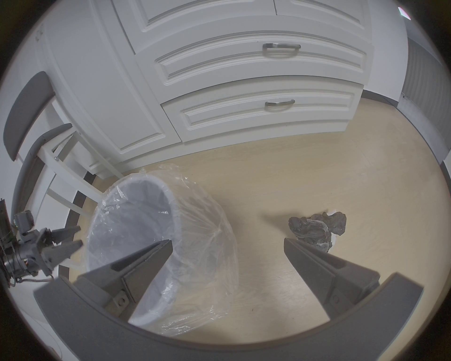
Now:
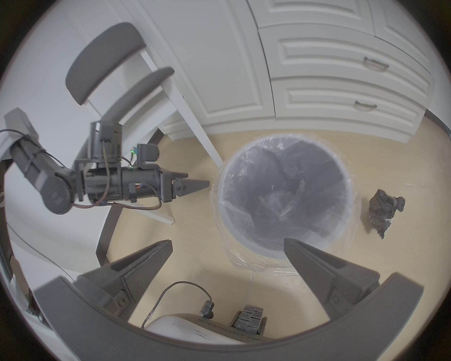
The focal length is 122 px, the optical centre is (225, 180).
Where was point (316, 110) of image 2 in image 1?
[222, 124]
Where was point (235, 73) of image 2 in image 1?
[127, 107]
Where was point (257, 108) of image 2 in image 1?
[161, 137]
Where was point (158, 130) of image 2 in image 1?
[87, 171]
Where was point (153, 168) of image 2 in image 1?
moved
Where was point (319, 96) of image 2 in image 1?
[219, 108]
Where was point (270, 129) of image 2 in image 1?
[184, 155]
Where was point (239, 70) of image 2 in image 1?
[130, 102]
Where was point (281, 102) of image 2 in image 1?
[182, 125]
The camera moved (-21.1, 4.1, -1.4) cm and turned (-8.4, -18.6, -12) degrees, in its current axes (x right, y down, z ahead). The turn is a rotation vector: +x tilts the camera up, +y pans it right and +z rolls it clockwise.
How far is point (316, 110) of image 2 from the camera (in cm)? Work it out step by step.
Same point in image 1: (222, 124)
Lens distortion: too large to triangulate
Depth by eye ≈ 39.2 cm
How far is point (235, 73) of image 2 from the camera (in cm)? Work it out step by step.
Same point in image 1: (127, 107)
Lens distortion: too large to triangulate
Depth by eye ≈ 37.8 cm
